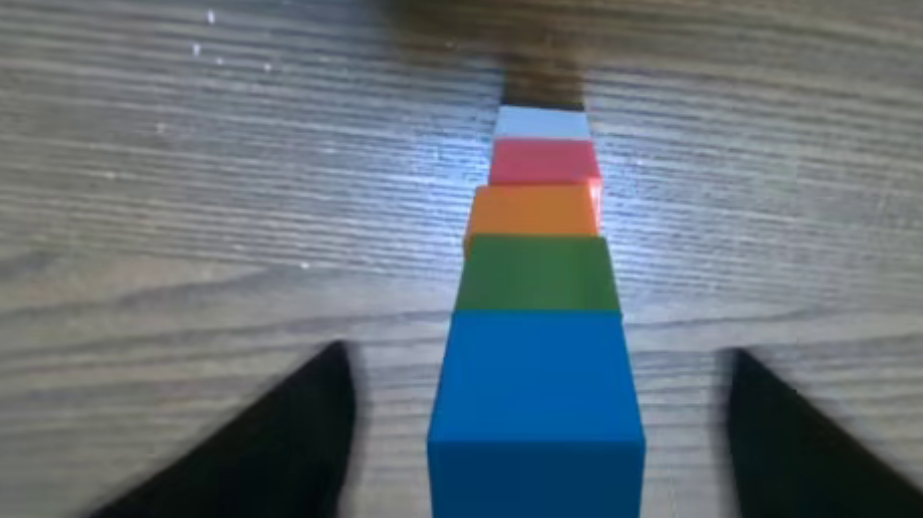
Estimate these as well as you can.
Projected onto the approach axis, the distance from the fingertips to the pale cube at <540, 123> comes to 0.094 meters.
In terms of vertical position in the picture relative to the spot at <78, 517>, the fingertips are further up.
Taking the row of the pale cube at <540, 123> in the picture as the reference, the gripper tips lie below it.
